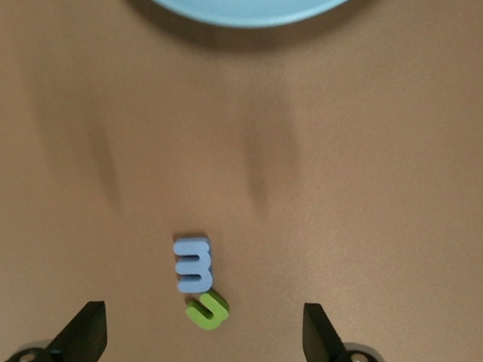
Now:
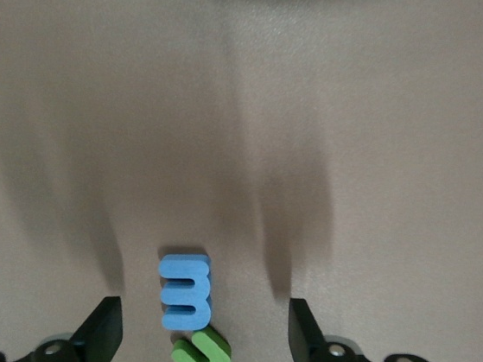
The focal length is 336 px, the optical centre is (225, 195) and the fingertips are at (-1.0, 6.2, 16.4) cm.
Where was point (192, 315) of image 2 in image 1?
[199, 281]
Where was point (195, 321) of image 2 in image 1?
[201, 286]
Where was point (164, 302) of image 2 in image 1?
[179, 273]
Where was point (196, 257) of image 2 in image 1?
[200, 240]
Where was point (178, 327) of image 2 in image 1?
[189, 290]
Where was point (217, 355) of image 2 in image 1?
[218, 310]
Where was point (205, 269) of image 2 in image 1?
[206, 247]
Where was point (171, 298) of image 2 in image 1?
[184, 270]
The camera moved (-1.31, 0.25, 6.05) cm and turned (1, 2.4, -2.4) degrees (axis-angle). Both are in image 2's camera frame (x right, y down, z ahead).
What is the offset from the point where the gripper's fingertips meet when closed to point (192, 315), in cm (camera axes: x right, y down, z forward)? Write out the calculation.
Same point in image 1: (199, 281)
Lens distortion: small
With the camera's turn undone = (199, 281) rotated by (-1, -2.4, 2.4) degrees = (181, 286)
Disparity in y = 286 - 315 = -29 px
Pixels from centre = 286 - 195 = 91 px
Depth = (focal length * move down - pixels from centre * move ahead) / disparity = (336 * 0.25 - 91 * 6.05) / (-29) = (84 - 550.55) / (-29) = -466.55 / (-29) = 16.1 cm
Right of the camera = (x - centre x) * depth / focal length = (192 - 225) * 16.1 / 336 = -1.6 cm
Down from the camera = (y - centre y) * depth / focal length = (315 - 195) * 16.1 / 336 = 5.8 cm
Offset = (right, down, depth) - fingertips = (-1.6, 5.8, 16.1) - (-1.0, 6.2, 16.4) = (-0.6, -0.4, -0.3) cm
Is that point where the fingertips would close? yes
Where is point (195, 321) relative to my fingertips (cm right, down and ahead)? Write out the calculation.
Same point in image 1: (201, 286)
Lens distortion: small
With the camera's turn undone = (201, 286) rotated by (-1, -2.4, 2.4) degrees = (183, 291)
Disparity in y = 291 - 321 = -30 px
Pixels from centre = 291 - 195 = 96 px
Depth = (focal length * move down - pixels from centre * move ahead) / disparity = (336 * 0.25 - 96 * 6.05) / (-30) = (84 - 580.8) / (-30) = -496.8 / (-30) = 16.6 cm
Right of the camera = (x - centre x) * depth / focal length = (195 - 225) * 16.6 / 336 = -1.5 cm
Down from the camera = (y - centre y) * depth / focal length = (321 - 195) * 16.6 / 336 = 6.2 cm
Offset = (right, down, depth) - fingertips = (-1.5, 6.2, 16.6) - (-1.0, 6.2, 16.4) = (-0.5, 0.0, 0.2) cm
Is that point where the fingertips would close? yes
